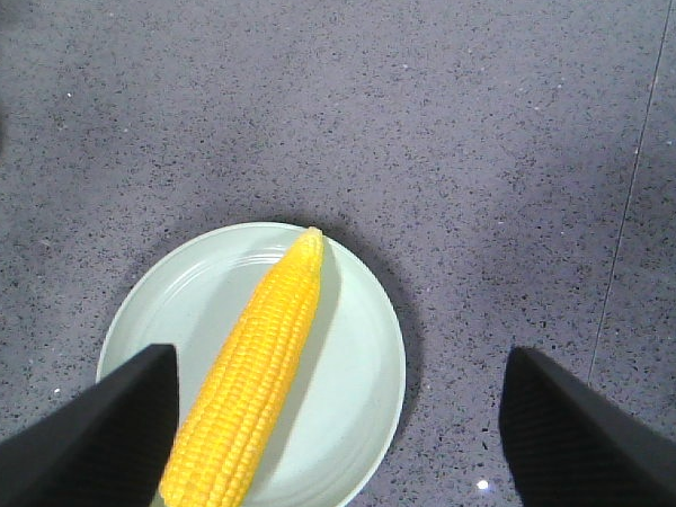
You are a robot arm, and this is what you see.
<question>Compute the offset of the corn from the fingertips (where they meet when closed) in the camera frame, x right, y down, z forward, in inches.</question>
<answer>(-2.6, 2.9, 7.4)</answer>
